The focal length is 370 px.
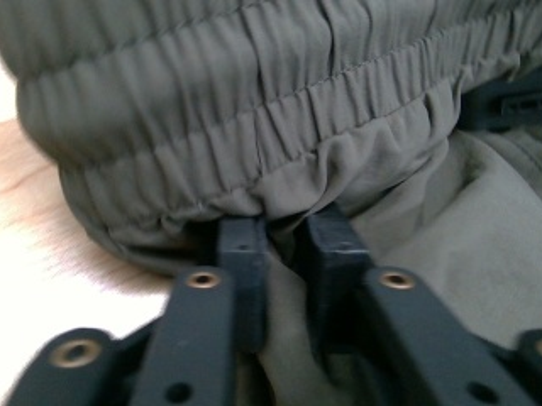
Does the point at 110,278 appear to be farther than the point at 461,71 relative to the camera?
No

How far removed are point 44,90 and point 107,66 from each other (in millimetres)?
15

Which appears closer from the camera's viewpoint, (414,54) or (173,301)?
(173,301)

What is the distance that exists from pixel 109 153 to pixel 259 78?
41 millimetres

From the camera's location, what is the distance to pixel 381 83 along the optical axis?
0.360 ft

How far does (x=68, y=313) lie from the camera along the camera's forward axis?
0.299 ft

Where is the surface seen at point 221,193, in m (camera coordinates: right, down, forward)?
(-0.011, -0.002, 0.083)

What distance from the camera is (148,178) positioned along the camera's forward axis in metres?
0.077

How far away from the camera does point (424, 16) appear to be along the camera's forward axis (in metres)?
0.104

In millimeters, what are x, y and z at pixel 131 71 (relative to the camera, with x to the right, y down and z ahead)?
(-31, -29, 78)

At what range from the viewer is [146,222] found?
81 millimetres

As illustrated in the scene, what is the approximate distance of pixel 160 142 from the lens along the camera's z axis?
7.5 cm

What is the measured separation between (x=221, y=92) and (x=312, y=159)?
0.027 m

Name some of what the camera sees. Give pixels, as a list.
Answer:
- gathered waistband (266, 109)

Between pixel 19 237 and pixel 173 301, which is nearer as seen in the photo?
pixel 173 301

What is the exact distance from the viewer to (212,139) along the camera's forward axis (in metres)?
0.080

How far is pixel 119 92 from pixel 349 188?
0.206 ft

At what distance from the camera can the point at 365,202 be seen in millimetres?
108
